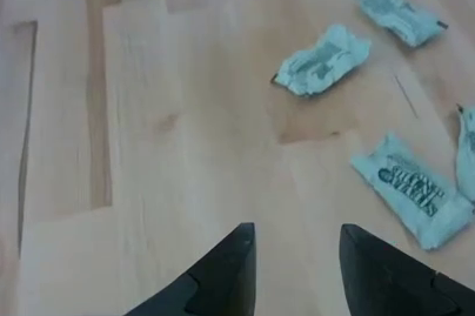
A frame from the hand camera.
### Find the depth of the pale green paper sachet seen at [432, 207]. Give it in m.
Roughly 0.175 meters

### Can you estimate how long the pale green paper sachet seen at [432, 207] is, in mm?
Roughly 54 millimeters

